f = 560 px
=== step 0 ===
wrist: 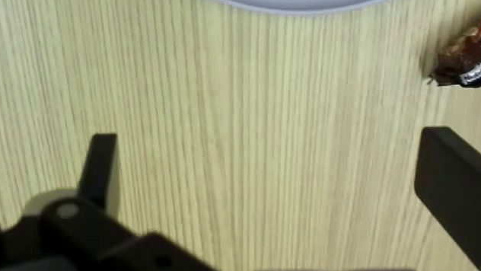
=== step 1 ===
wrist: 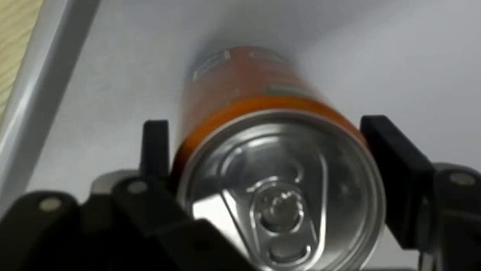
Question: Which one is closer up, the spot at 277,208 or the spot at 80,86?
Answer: the spot at 277,208

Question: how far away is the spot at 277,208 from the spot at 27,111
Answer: ~133 mm

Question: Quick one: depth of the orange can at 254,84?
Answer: ~163 mm

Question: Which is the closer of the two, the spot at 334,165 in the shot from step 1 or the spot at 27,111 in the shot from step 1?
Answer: the spot at 334,165 in the shot from step 1

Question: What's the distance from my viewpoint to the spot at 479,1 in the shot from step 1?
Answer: ~247 mm

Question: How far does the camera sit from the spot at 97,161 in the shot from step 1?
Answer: ~261 mm

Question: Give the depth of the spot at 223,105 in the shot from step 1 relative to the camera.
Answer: ~153 mm

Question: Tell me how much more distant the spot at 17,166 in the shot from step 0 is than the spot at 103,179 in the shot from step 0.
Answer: ~246 mm

